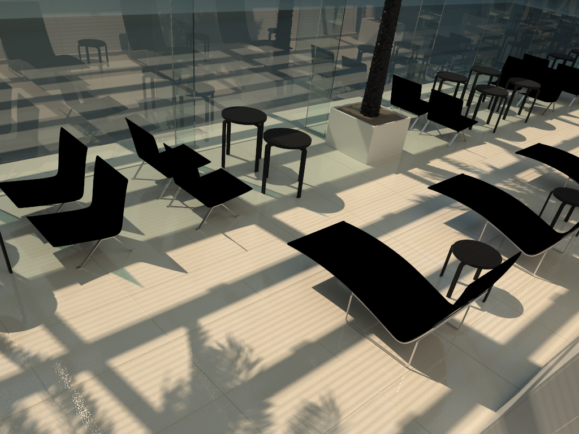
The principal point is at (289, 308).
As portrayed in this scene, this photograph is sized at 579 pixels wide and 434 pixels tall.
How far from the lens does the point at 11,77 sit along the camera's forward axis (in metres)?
5.67

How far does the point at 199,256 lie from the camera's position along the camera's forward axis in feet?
19.0

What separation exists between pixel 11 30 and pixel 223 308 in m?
3.89

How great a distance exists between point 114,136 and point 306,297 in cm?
379

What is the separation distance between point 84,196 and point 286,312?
132 inches

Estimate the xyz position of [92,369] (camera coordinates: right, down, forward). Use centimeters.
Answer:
(-172, 53, 429)

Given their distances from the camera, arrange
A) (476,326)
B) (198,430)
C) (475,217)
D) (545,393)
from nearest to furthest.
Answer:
(545,393), (198,430), (476,326), (475,217)

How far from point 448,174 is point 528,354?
14.3ft

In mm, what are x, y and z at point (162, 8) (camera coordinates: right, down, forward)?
(-1647, -3902, 6397)

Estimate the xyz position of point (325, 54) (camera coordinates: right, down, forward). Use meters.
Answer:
(0.62, -4.33, 8.40)

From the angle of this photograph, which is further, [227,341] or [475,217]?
[475,217]

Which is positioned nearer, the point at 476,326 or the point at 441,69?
the point at 476,326

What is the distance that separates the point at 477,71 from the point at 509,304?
313 inches

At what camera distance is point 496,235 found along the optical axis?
274 inches

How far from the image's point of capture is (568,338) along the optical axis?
17.6 feet

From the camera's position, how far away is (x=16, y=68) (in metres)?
5.66

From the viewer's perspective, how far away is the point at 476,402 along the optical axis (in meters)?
4.51

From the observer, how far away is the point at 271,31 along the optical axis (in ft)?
25.3

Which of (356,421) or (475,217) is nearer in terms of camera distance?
(356,421)

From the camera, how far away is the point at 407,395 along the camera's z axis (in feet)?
14.7

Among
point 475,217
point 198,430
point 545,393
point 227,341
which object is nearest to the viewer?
point 545,393

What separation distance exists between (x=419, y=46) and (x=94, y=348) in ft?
30.0

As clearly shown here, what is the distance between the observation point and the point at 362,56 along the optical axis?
9.38 m
